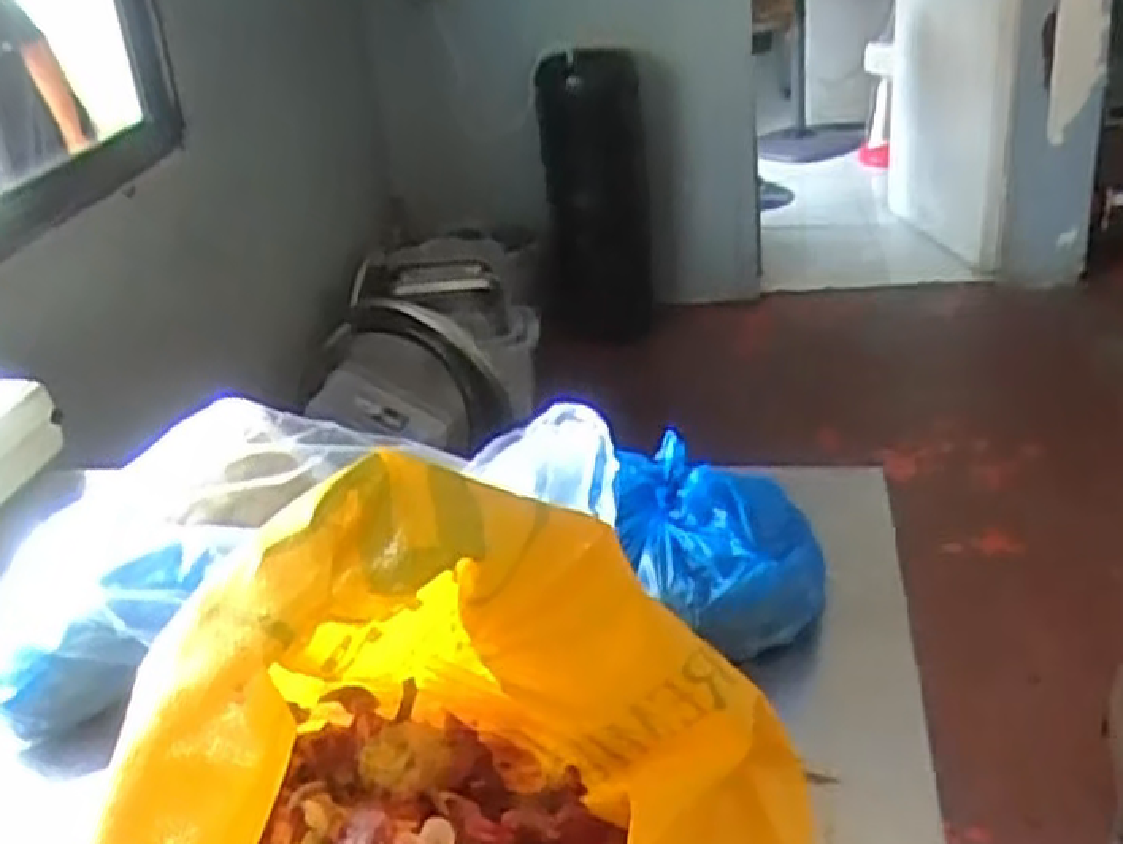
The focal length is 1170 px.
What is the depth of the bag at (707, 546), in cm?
93.3
